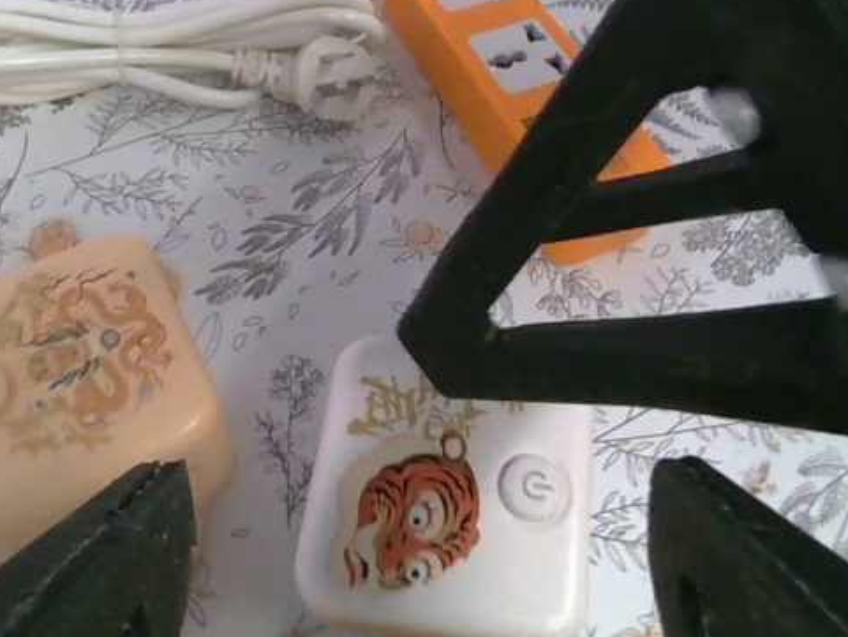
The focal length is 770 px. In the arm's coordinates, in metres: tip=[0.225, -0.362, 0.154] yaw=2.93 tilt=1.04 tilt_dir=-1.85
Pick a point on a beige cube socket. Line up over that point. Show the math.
Beige cube socket: at (55, 373)
Spot straight below the gripper: (386, 581)
Gap right in the picture: about -0.071 m
Gap up in the picture: about 0.039 m
Picture right, in the arm's axes = (cos(yaw), sin(yaw)) = (cos(2.93), sin(2.93)) = (-0.978, 0.210)
Picture up, in the arm's axes = (-sin(yaw), cos(yaw)) = (-0.210, -0.978)
Move = gap right * picture right + gap up * picture up = -0.071 * (-0.978, 0.210) + 0.039 * (-0.210, -0.978) = (0.061, -0.053) m
New position = tip + move = (0.225, -0.362) + (0.061, -0.053) = (0.286, -0.415) m
Distance to move = sqrt(0.061^2 + (-0.053)^2) = 0.081 m
Lined up before the move (within 0.02 m)? 0.081 >= 0.02, so no
